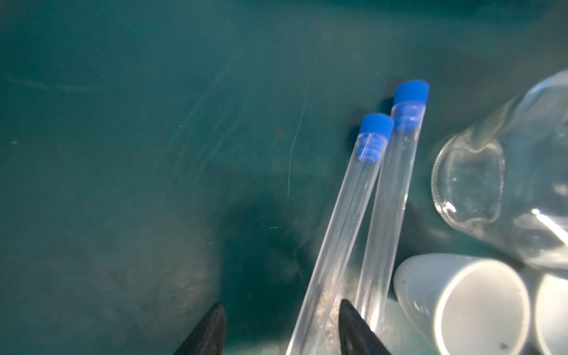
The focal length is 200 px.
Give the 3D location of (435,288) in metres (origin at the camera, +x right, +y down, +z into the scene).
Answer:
(0.064, 0.037, 0.081)

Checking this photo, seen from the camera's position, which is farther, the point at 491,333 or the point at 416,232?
the point at 416,232

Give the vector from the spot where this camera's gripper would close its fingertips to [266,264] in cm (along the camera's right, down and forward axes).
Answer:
(-0.6, -1.4, 1.2)

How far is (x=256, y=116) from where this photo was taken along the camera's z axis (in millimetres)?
104

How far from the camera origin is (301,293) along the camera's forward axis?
0.108 m

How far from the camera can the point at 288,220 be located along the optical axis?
0.350ft

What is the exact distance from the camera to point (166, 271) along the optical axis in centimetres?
10.1

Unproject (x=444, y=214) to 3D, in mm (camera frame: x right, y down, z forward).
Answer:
(95, 13, 115)

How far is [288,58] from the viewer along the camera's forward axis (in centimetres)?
10.6

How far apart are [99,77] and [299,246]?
0.127 m

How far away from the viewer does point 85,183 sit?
0.317 ft

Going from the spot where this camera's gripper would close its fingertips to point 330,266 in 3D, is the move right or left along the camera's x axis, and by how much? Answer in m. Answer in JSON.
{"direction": "right", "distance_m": 0.028}

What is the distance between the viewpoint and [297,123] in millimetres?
106

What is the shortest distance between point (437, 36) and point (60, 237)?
22.3cm

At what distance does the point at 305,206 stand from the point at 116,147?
9.9 centimetres

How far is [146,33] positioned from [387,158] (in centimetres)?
13.7

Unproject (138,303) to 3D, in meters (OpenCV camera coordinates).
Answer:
(-0.072, 0.053, 0.100)

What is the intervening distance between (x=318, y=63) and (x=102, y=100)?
0.362 ft

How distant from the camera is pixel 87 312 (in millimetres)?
98

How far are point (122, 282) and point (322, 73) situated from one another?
14.4cm

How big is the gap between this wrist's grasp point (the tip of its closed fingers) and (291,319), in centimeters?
2.0

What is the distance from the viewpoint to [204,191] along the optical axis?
0.335 ft

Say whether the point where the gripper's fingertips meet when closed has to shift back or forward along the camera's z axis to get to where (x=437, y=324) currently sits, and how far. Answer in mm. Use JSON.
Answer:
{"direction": "back", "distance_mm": 18}
